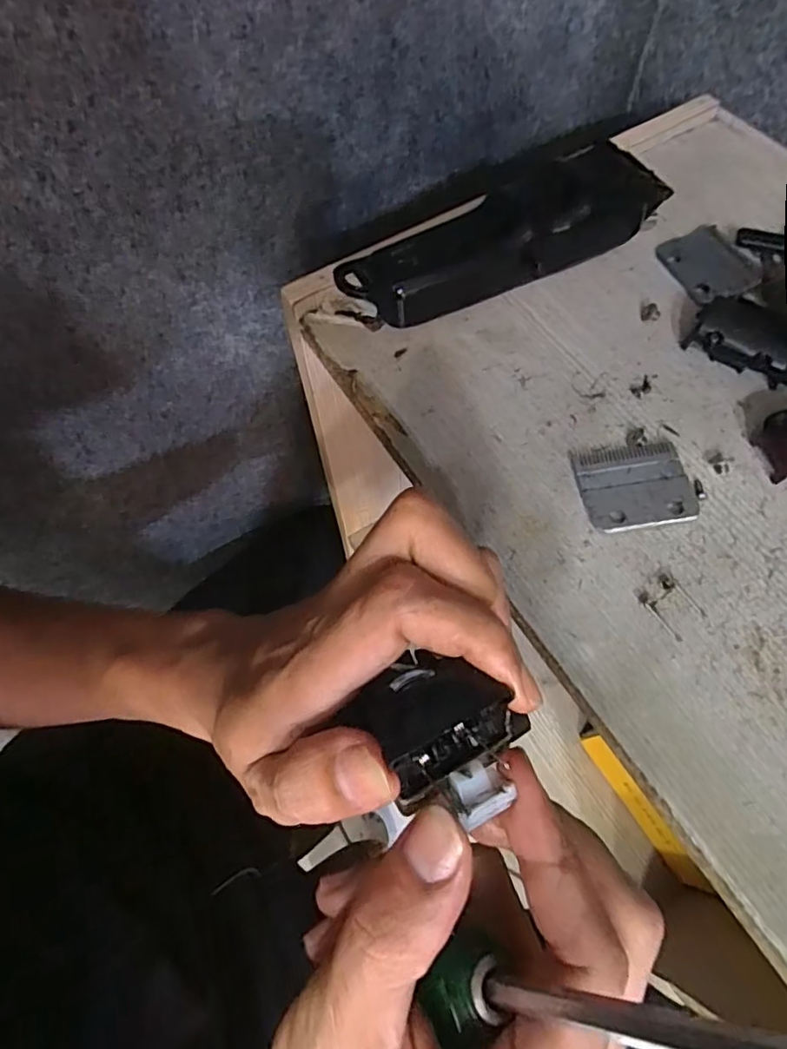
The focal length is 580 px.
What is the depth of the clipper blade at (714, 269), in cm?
30.5
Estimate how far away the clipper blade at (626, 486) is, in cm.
25.2
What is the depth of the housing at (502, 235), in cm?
29.1
